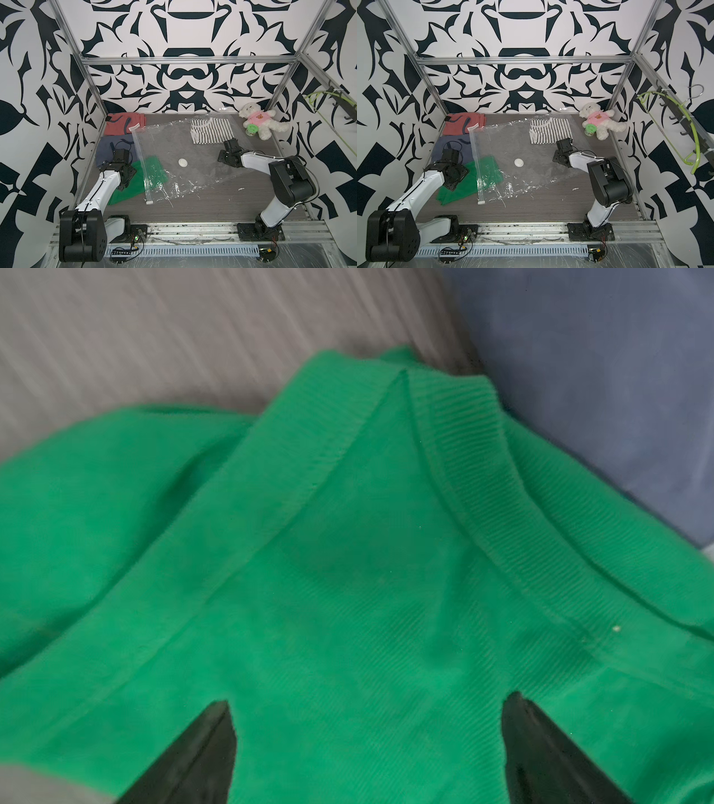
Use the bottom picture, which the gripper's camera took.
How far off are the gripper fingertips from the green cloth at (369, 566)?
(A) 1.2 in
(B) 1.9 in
(B)
